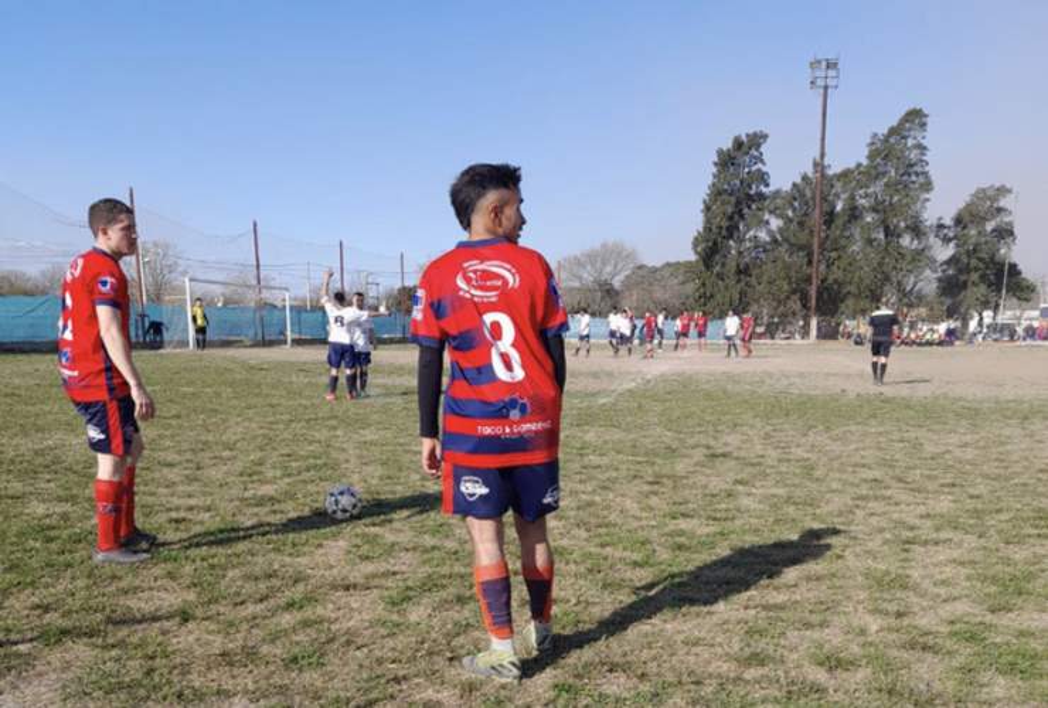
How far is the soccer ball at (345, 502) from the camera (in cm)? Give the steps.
Opposite edges: (325, 502), (361, 502)
Physical size ~ 28.2 cm
Apparent size = 361 - 325 = 36 px
Focal length ~ 660 px
Distance = focal length * physical size / apparent size = 660 * 28.2 / 36 = 517.0 cm
